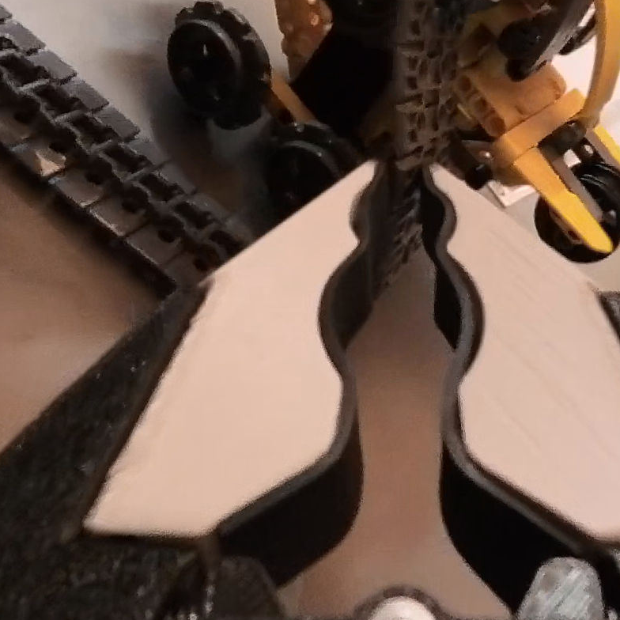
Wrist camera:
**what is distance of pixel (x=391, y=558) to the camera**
181 mm

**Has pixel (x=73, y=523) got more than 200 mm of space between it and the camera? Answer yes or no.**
no

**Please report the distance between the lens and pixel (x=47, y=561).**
70 mm

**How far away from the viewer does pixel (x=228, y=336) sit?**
92 mm

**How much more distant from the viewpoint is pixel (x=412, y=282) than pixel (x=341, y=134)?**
47 mm

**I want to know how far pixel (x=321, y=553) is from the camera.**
81 mm

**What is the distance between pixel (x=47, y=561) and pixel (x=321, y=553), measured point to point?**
29 mm

